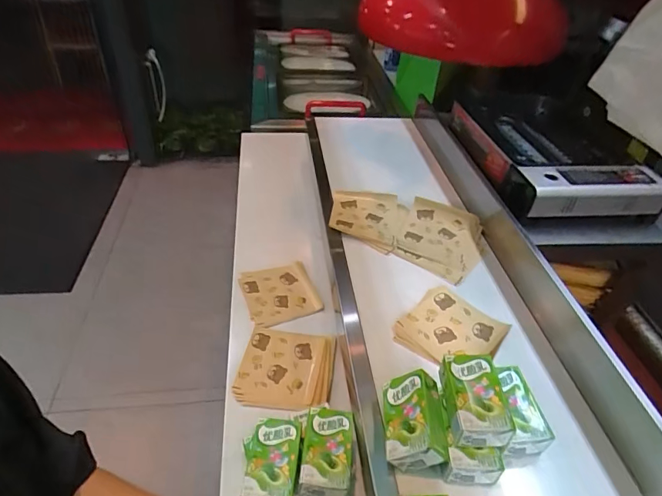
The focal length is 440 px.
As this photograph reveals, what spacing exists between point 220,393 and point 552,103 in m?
1.448

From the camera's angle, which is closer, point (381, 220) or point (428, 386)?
point (428, 386)

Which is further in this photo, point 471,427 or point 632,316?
point 632,316

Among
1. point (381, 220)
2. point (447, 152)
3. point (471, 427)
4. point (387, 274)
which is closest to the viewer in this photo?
point (471, 427)

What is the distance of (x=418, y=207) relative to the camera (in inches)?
37.59

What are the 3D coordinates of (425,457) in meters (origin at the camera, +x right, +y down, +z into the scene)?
(0.112, 0.249, 0.520)

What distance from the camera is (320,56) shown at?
2.495 m

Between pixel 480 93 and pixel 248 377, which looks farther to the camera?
pixel 480 93

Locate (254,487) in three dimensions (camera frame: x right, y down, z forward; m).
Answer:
(-0.097, 0.302, 0.551)

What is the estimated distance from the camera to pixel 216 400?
1605 millimetres

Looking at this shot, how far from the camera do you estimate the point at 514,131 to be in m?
1.231

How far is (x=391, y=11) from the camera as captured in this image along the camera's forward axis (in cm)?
63.1

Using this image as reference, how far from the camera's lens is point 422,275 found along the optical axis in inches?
32.36

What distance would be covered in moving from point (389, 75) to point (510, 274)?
1.487 m

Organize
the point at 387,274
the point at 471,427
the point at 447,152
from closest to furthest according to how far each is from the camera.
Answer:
the point at 471,427
the point at 387,274
the point at 447,152

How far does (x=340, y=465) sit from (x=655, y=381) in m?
1.487

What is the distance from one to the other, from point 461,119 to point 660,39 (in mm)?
770

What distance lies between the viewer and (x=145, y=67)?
247.8cm

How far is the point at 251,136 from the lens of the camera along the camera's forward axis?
4.956ft

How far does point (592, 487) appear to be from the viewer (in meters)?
0.559

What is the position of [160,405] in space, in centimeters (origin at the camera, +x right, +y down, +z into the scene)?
(-64.1, 59.2, 163.7)

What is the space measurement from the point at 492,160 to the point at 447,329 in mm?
468

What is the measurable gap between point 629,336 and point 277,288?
1.381 m
